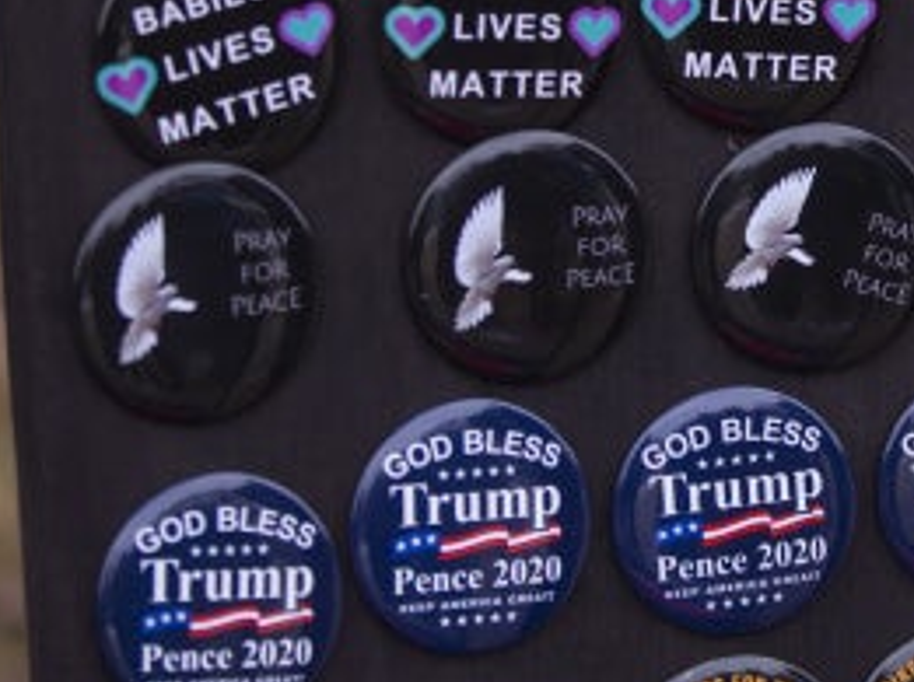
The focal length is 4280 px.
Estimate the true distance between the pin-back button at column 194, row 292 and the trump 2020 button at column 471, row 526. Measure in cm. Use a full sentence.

The pin-back button at column 194, row 292 and the trump 2020 button at column 471, row 526 sit about 8.0cm from each other.

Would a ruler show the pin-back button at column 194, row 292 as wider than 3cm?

Yes.

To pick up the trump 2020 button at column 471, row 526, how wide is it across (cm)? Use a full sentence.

Edge to edge, the trump 2020 button at column 471, row 526 spans 5.7cm.

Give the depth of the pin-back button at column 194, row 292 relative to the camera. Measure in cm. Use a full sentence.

The photo places the pin-back button at column 194, row 292 at a depth of 94.3cm.

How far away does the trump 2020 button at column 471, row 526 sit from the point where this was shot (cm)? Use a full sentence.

The trump 2020 button at column 471, row 526 lies at roughly 95.3cm from the camera.

